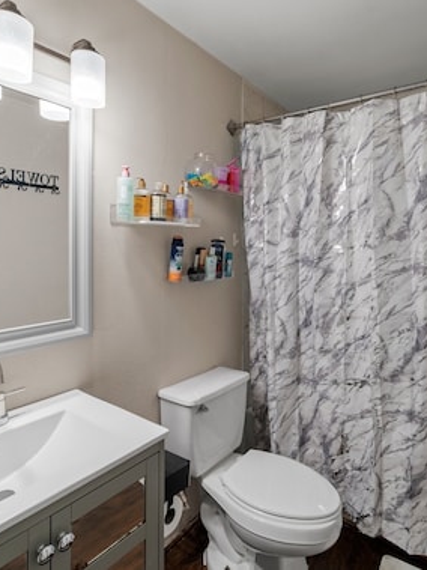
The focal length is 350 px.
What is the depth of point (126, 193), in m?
1.320
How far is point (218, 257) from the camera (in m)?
1.837
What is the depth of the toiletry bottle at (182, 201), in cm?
152.7
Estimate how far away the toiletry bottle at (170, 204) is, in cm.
147.0
